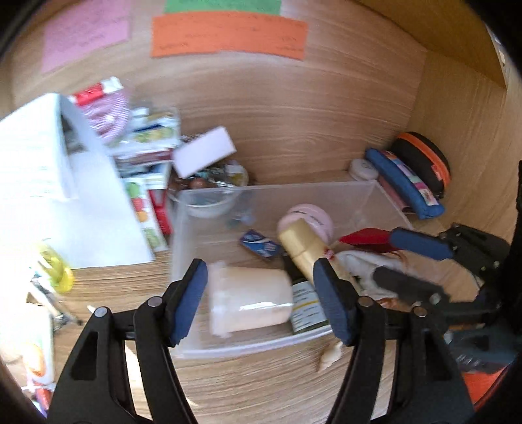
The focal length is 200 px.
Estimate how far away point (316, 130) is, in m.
0.324
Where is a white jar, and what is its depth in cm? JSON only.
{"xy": [250, 300], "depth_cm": 14.3}
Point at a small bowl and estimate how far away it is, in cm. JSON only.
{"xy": [209, 199], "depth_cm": 22.0}
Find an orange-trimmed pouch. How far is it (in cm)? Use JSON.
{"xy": [424, 160], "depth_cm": 29.0}
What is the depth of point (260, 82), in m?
0.239
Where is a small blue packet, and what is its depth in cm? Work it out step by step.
Pixel: (261, 248)
Endpoints: (242, 234), (277, 255)
Span in pixels = √((277 − 242)² + (255 − 234)²) = 41 px
True span ≈ 5.1 cm
Depth = focal length × true span / span in pixels = 200 × 5.1 / 41 = 24.9 cm
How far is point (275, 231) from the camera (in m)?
0.269
